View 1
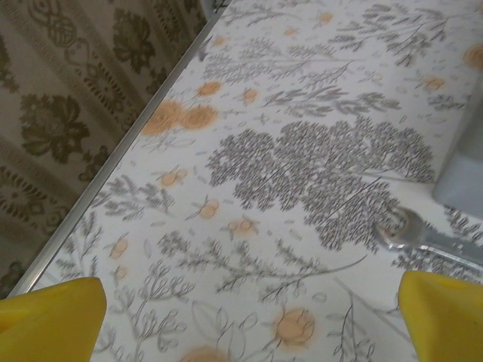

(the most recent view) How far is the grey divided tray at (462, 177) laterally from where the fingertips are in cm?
10.7 right

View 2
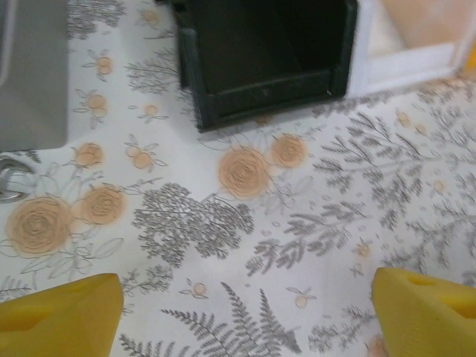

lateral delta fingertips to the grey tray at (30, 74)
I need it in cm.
12.0 left

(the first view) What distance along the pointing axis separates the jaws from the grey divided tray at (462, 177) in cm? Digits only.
6.3

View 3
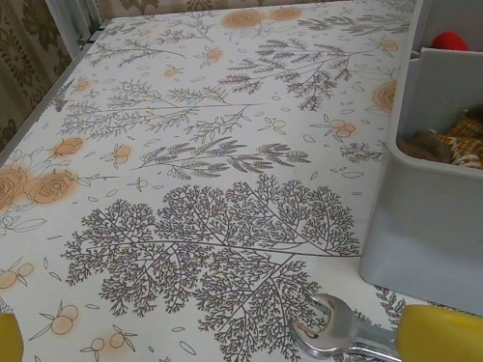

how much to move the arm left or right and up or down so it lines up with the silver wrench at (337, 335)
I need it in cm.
5.4 right / 4.7 down

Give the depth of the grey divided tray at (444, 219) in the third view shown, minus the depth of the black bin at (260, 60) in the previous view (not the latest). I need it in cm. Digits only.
-13.6

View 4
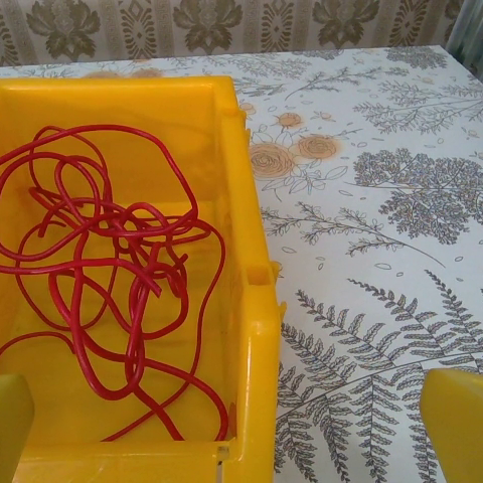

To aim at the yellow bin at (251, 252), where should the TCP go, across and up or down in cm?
0.8 right / 1.8 up

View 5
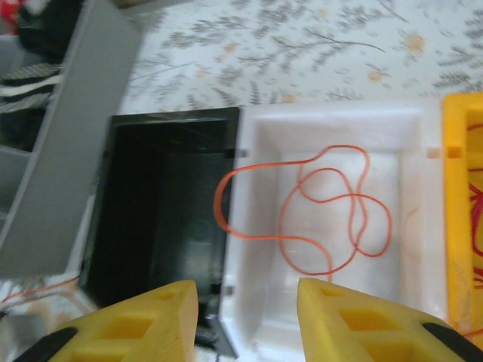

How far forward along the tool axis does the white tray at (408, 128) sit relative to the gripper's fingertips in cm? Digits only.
10.8

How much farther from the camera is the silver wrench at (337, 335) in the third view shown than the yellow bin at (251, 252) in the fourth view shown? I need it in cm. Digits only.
3.3

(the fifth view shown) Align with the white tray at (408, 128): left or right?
right

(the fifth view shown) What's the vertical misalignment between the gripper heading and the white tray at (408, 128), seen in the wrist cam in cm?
2.4 up

